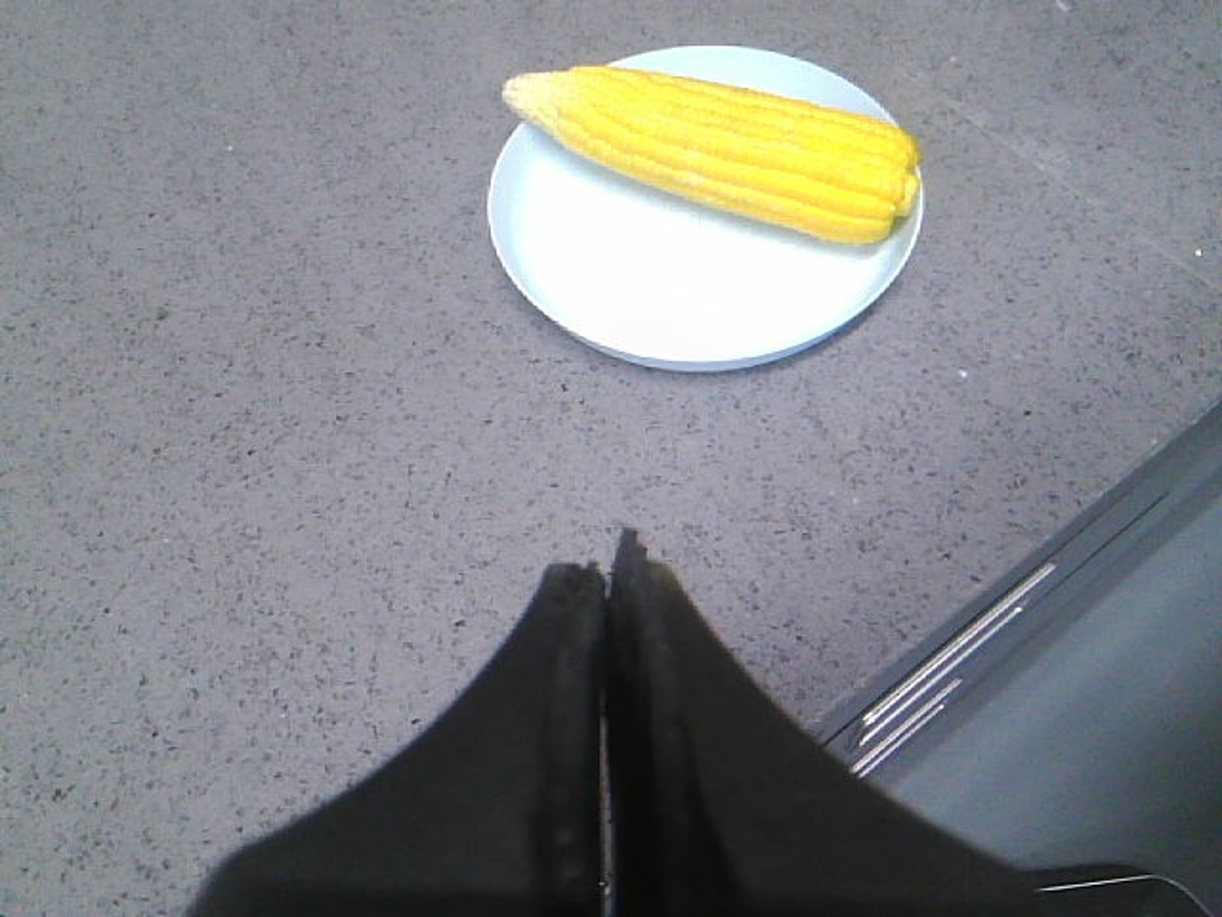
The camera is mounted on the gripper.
<question>Because of the corn, which side of the frame is the risky lane, right or left?</question>
<answer>Right</answer>
<question>The corn would fall on which page of a book spread, left or right, if the image is printed mirrored?</question>
<answer>Left</answer>
